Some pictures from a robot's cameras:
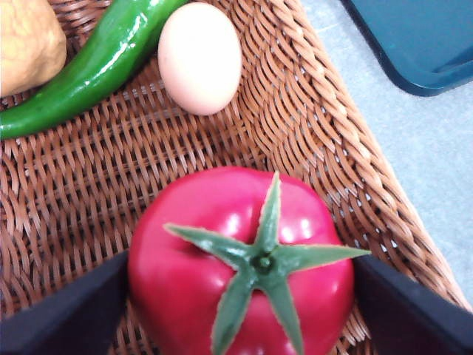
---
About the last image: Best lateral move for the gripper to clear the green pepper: right.
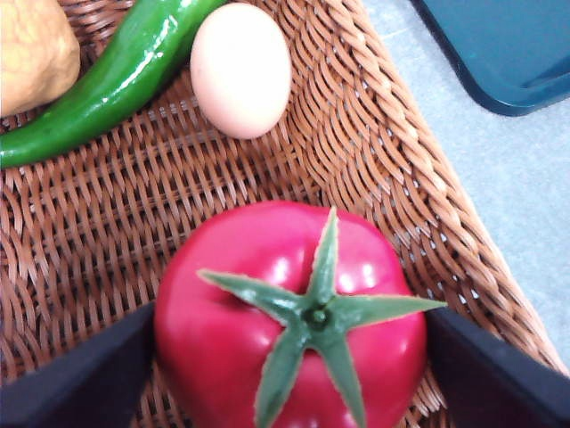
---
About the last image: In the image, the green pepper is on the left.
